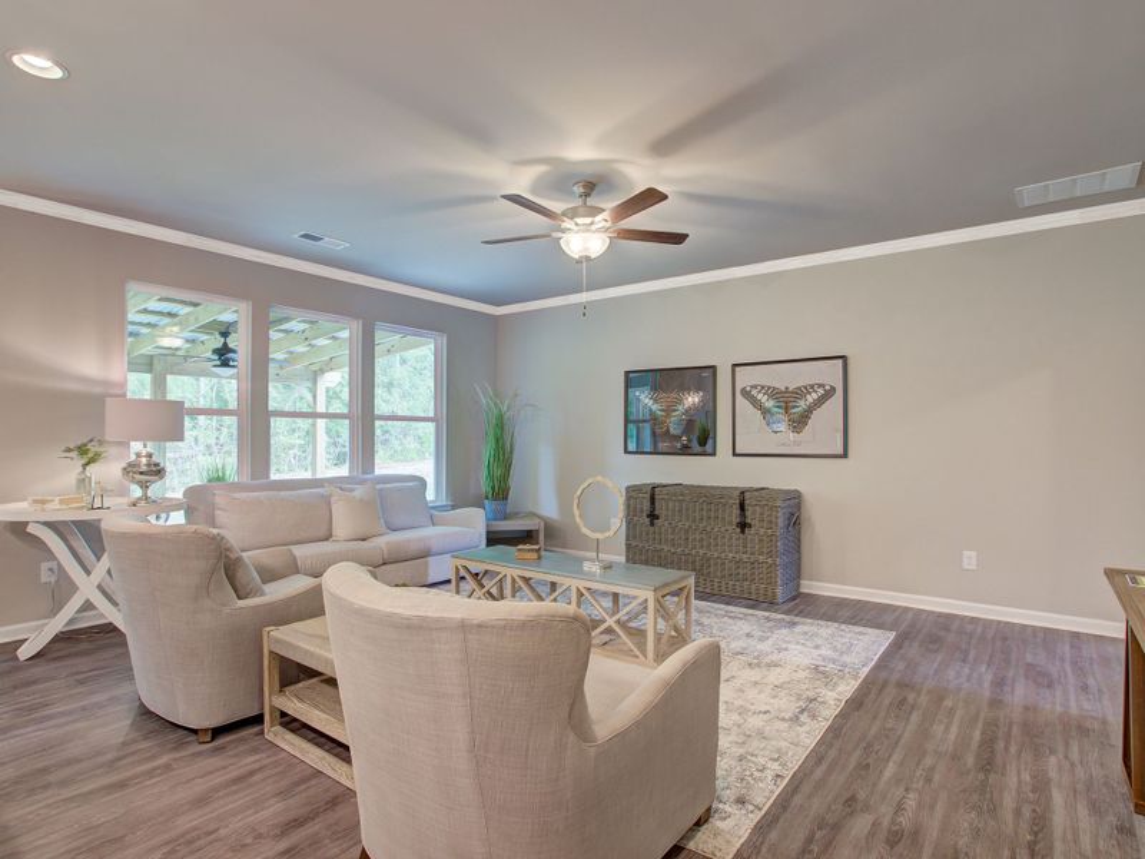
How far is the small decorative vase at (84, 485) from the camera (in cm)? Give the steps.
Edges: (86, 465), (85, 503)
True span ~ 22.6 cm
Span in pixels = sqrt((86 - 85)**2 + (503 - 465)**2) = 38 px
Focal length ~ 640 px
Depth = focal length * true span / span in pixels = 640 * 22.6 / 38 = 380.6 cm
